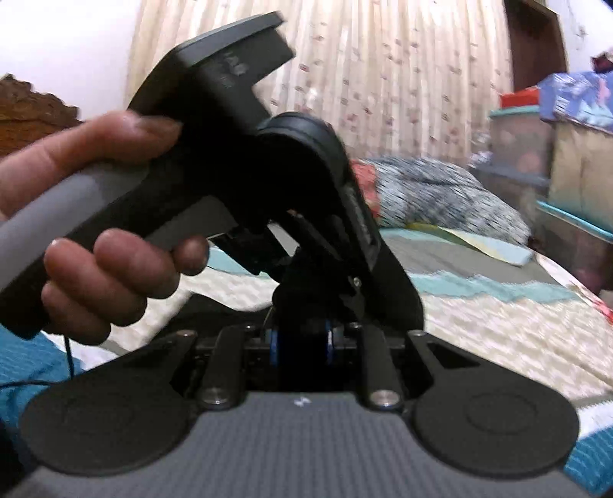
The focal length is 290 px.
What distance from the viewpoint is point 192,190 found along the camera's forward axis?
0.108m

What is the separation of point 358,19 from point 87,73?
4.631 feet

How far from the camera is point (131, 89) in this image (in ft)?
4.208

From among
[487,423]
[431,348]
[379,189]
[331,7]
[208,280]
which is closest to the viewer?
[487,423]

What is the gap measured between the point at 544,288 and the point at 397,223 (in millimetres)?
441

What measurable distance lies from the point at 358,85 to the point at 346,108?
0.140 m

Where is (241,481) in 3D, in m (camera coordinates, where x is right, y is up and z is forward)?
(-0.009, -0.037, 0.034)

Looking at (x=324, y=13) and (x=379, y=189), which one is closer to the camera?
(x=379, y=189)

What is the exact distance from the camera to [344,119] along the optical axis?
1.292 m

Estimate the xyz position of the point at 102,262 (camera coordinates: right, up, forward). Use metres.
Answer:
(-0.074, -0.005, 0.089)

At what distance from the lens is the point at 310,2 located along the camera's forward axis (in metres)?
1.083

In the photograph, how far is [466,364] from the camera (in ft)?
0.223

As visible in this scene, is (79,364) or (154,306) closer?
(79,364)

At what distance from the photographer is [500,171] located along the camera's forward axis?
3.380 feet

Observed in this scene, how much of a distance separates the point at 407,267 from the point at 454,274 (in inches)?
3.95

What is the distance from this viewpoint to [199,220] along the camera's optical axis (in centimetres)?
11.4

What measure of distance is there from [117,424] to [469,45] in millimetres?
1740

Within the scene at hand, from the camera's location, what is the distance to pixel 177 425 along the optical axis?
4.5cm

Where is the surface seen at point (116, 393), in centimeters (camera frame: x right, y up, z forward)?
(-4.2, -3.4, 5.0)

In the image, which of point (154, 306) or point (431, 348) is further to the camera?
point (154, 306)

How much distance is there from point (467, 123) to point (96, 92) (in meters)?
1.927

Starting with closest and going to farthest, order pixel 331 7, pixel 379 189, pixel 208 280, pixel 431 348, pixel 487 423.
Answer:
pixel 487 423, pixel 431 348, pixel 208 280, pixel 379 189, pixel 331 7

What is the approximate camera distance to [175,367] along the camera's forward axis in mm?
66
